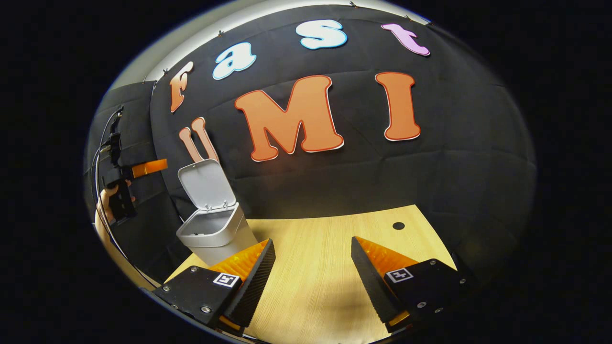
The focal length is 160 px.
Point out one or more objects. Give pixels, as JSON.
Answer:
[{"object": "wooden desktop", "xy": [325, 258]}, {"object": "bin", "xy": [216, 232]}, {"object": "cable", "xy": [96, 161]}]

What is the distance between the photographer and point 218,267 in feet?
0.264
